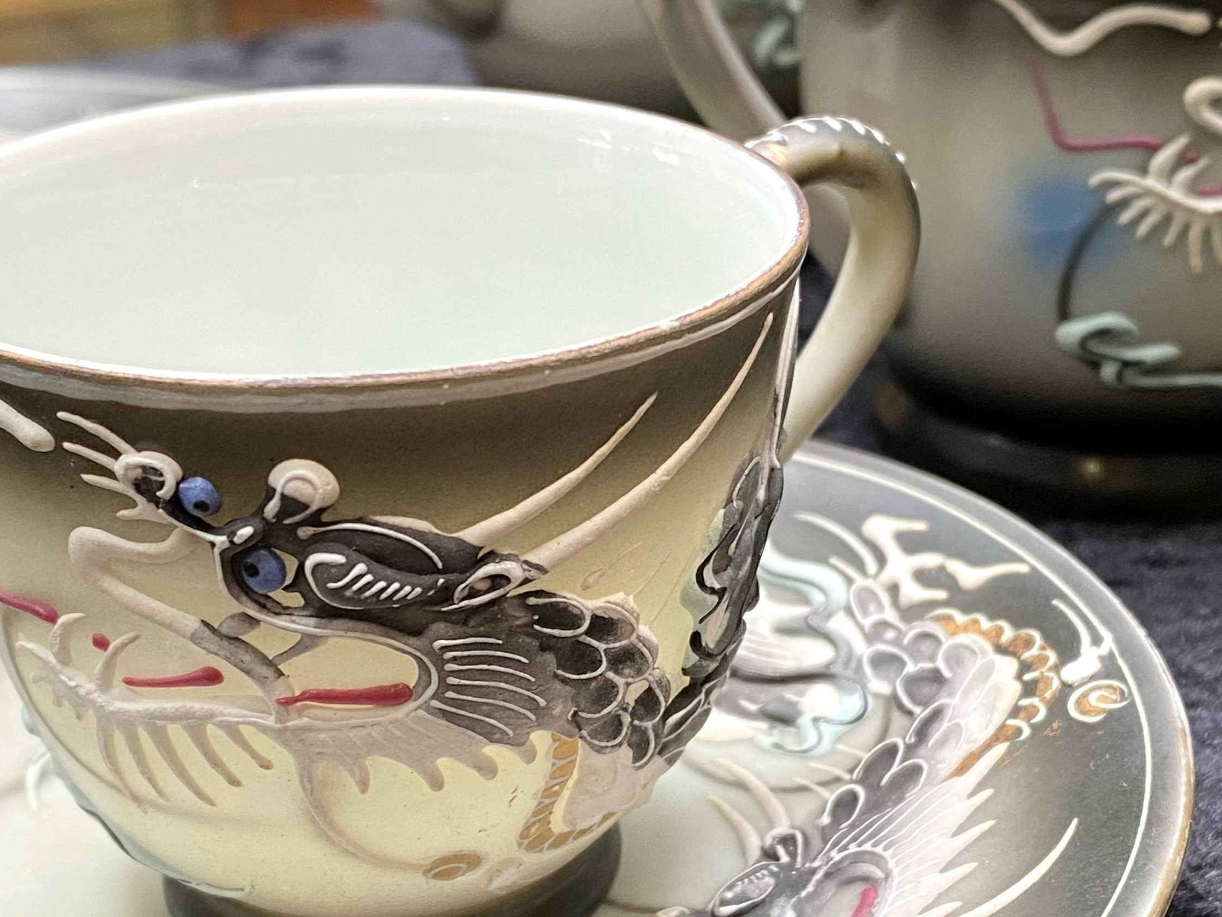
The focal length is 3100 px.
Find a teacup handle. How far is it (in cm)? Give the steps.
Position in the image: (864, 255)
Endpoints: (792, 455), (851, 120)
Apparent size = √((851 − 792)² + (455 − 120)²) = 340 px
True size ≈ 3.3 cm
Depth = focal length × true size ÷ apparent size = 3100 × 3.3 ÷ 340 = 30.1 cm
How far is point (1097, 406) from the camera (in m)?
0.366
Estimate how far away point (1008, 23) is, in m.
0.340
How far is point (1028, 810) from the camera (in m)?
0.291
